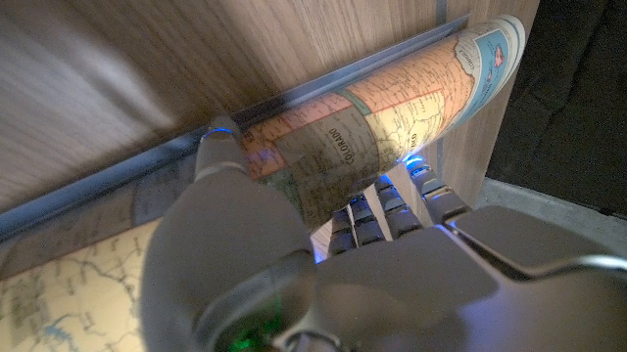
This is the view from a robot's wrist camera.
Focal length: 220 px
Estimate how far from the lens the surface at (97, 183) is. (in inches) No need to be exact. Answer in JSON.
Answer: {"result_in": 5}
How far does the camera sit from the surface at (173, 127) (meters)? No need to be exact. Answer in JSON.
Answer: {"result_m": 0.14}
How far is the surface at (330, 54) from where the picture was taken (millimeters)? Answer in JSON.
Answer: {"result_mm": 180}
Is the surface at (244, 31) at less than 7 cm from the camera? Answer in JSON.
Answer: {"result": false}
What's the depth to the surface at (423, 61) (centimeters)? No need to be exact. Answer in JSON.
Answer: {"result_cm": 17}
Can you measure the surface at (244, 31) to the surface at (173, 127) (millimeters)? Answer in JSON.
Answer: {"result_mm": 71}
